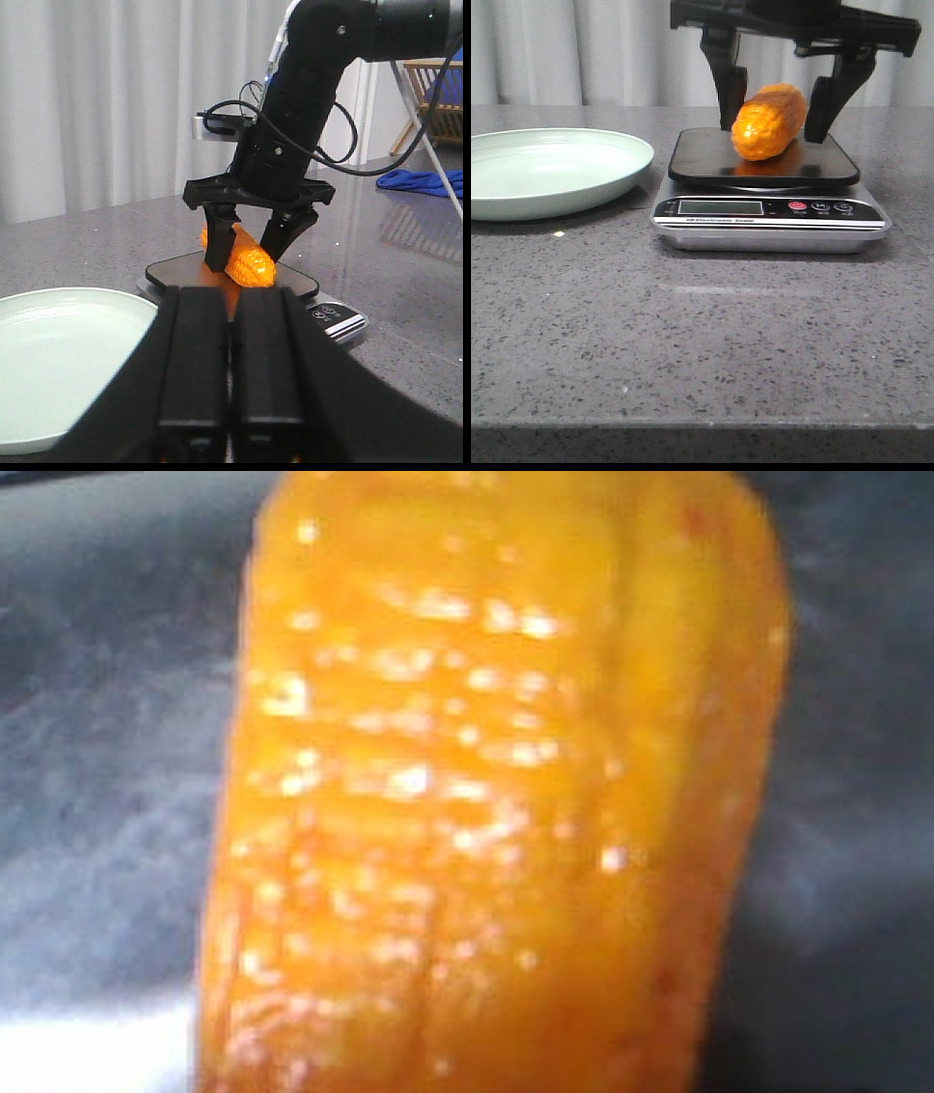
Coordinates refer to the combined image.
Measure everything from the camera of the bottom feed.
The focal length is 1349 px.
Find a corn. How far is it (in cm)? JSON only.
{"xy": [478, 897], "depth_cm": 8.8}
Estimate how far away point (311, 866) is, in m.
0.091
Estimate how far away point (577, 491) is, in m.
0.091
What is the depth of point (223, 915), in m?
0.093
